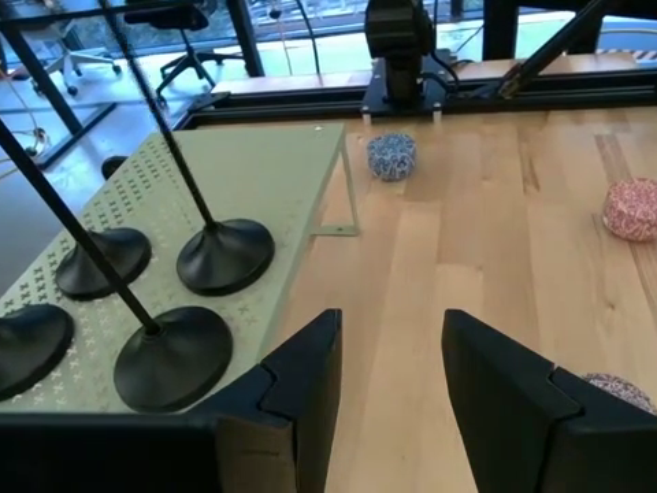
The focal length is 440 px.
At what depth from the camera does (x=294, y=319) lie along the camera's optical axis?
0.45 metres

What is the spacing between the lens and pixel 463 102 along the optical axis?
0.66 m

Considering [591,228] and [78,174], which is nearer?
[591,228]

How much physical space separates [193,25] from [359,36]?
1.07 meters

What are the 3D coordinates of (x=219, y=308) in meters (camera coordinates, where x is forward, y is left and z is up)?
(0.289, 0.070, -0.040)

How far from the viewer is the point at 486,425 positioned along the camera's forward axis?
7.7 cm

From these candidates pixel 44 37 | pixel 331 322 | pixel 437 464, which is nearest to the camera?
pixel 331 322

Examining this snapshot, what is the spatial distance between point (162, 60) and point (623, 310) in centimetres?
386.4

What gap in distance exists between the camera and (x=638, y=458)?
42 mm

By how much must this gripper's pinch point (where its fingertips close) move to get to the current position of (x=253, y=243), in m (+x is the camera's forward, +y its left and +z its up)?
(0.204, 0.067, 0.022)

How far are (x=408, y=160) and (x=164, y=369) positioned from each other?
0.41m

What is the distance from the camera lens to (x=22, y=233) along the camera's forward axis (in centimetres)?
224.3

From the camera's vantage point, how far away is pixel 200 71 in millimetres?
3143

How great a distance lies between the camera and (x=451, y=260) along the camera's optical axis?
46.3cm

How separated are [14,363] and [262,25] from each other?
2.83 m

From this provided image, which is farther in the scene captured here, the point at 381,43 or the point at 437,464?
the point at 381,43

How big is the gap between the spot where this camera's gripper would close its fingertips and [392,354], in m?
0.30

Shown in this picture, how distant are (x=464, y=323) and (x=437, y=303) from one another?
0.34 metres

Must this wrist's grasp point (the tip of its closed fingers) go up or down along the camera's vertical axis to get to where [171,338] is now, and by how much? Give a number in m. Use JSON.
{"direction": "down", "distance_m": 0.032}

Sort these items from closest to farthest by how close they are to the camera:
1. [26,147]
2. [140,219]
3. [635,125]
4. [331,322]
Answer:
[331,322], [140,219], [635,125], [26,147]

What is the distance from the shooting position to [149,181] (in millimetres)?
420

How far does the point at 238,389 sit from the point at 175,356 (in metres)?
0.20

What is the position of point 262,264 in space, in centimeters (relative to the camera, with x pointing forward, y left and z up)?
(30.3, 4.5, -1.3)

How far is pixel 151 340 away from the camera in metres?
0.25

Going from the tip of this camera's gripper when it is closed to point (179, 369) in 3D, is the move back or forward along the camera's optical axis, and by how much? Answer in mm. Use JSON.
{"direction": "forward", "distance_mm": 135}

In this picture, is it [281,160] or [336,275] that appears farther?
[336,275]

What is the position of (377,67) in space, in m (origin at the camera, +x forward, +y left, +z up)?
(0.768, -0.085, 0.310)
